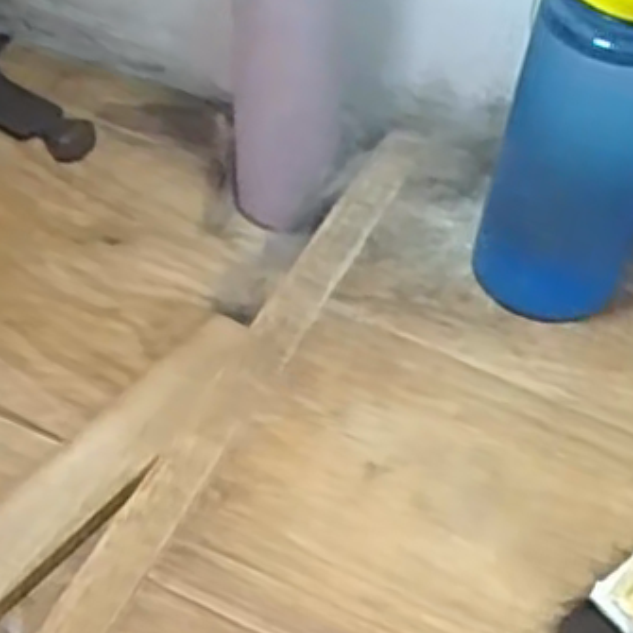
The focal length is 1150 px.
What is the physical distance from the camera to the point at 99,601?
1.650ft

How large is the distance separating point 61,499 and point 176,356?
0.340ft

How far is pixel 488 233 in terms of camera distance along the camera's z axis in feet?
2.032

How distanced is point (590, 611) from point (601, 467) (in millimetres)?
93

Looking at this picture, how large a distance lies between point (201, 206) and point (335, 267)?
0.404ft

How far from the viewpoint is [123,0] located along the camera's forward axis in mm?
791

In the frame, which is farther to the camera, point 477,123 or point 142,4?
point 142,4

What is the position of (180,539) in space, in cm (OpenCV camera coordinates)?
(-6.3, 10.3, 52.8)

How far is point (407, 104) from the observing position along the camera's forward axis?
72.8 centimetres

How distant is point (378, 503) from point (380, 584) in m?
0.045

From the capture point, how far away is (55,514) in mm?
563

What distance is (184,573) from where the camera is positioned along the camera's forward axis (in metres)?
0.513

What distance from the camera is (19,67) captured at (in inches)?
32.57

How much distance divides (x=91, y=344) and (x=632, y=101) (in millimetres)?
319

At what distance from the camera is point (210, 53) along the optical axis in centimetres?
77.2

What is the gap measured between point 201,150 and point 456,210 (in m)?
0.182

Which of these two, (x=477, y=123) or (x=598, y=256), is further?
(x=477, y=123)

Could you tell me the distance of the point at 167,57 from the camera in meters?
0.792

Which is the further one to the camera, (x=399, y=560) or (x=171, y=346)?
(x=171, y=346)

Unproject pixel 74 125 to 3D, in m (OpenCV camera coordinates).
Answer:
(-0.160, -0.126, 0.776)

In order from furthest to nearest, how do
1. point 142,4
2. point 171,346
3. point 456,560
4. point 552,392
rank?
point 142,4, point 171,346, point 552,392, point 456,560

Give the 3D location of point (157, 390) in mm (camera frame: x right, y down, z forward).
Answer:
(-84, 39, 612)

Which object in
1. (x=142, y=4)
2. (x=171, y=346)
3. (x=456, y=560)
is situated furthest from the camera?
(x=142, y=4)
